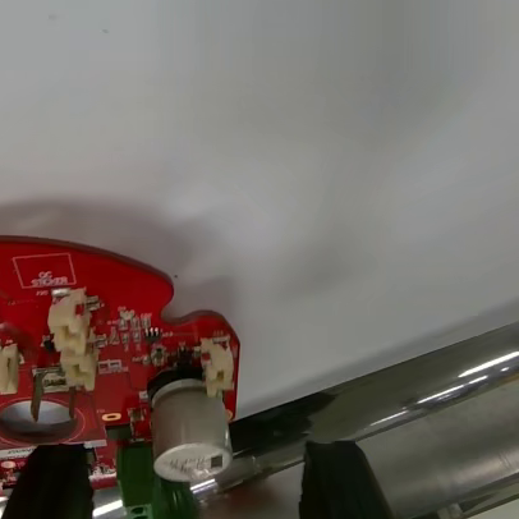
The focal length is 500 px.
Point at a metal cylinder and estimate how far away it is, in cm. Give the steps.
Position in the image: (187, 431)
Edges: (189, 379), (193, 480)
Span in the image = sqrt((193 - 189)**2 + (480 - 379)**2) = 101 px
Actual span ~ 2.1 cm
Depth = focal length * actual span / span in the image = 500 * 2.1 / 101 = 10.4 cm
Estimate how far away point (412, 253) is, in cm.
12.0
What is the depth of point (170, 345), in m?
0.10
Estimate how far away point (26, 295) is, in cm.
9.1
